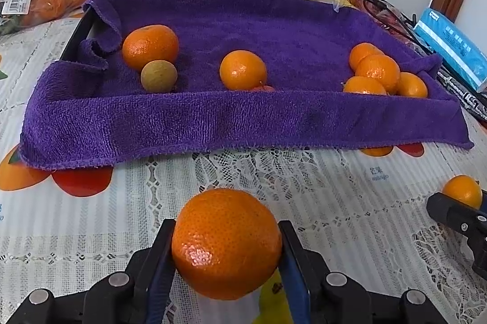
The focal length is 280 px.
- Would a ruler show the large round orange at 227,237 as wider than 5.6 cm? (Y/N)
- N
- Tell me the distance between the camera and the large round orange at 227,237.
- 8.7 cm
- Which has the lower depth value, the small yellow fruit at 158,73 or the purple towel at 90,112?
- The purple towel
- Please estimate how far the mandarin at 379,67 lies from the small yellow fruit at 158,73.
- 17.6 cm
